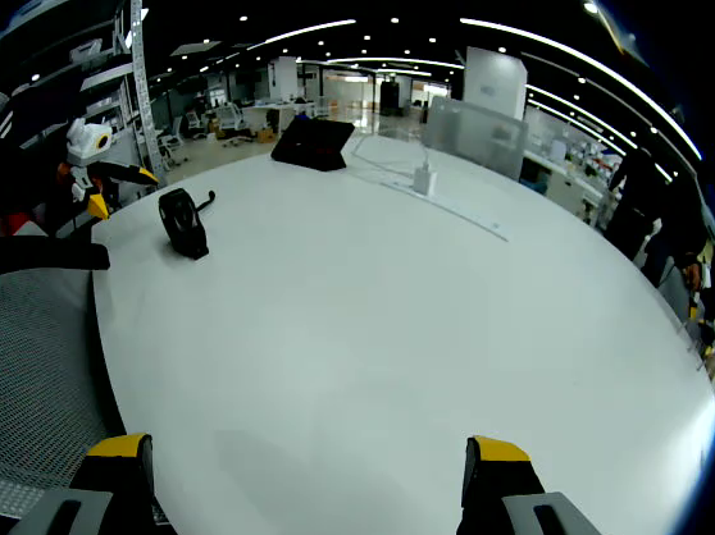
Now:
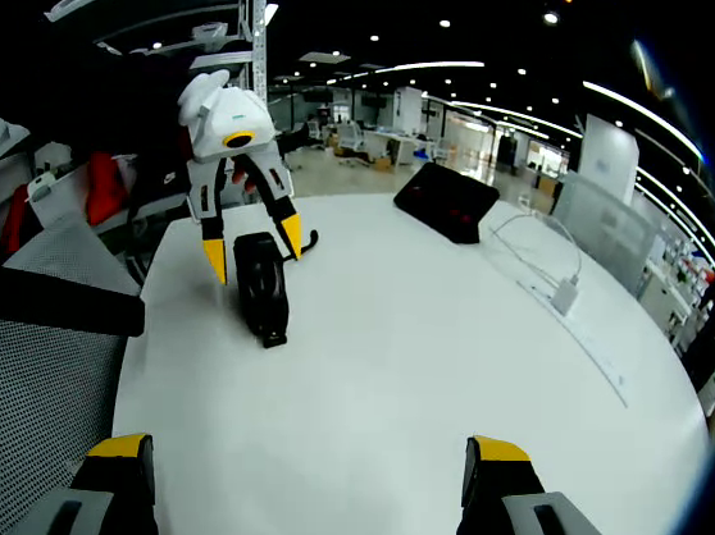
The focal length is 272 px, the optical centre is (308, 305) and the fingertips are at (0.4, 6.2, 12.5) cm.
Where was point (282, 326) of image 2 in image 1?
[203, 243]
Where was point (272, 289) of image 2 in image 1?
[191, 220]
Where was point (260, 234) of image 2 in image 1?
[176, 190]
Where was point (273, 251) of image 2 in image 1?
[187, 196]
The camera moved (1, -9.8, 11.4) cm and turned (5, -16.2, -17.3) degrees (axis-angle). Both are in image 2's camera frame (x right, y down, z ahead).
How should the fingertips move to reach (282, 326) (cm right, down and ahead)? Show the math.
Same point in image 1: (203, 243)
Lens distortion: too large to triangulate
Depth by eye ≈ 26.2 cm
Right of the camera = (x - centre x) * depth / focal length = (282 - 308) * 26.2 / 272 = -2.5 cm
Down from the camera = (y - centre y) * depth / focal length = (326 - 305) * 26.2 / 272 = 2.0 cm
Offset = (right, down, depth) - fingertips = (-2.5, 2.0, 26.2) - (0.4, 6.2, 12.5) = (-2.9, -4.2, 13.7) cm
Would the fingertips close on that exact spot? no
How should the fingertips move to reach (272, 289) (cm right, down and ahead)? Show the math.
Same point in image 1: (191, 220)
Lens distortion: too large to triangulate
Depth by eye ≈ 25.5 cm
Right of the camera ≈ -3.5 cm
Down from the camera ≈ -1.4 cm
Offset = (right, down, depth) - fingertips = (-3.5, -1.4, 25.5) - (0.4, 6.2, 12.5) = (-3.9, -7.6, 13.0) cm
Would the fingertips close on that exact spot? no
